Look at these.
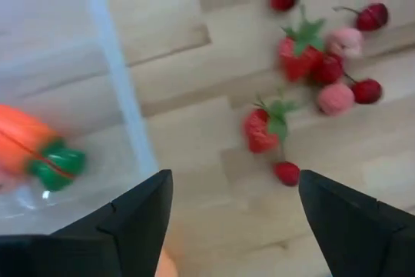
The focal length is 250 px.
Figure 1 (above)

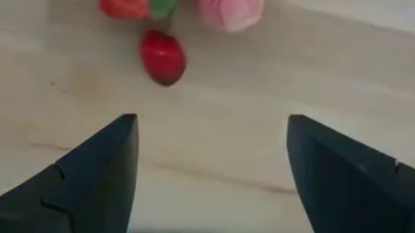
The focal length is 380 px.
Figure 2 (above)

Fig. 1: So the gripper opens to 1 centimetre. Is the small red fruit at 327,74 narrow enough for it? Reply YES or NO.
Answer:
NO
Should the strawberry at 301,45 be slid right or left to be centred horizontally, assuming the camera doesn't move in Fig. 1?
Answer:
left
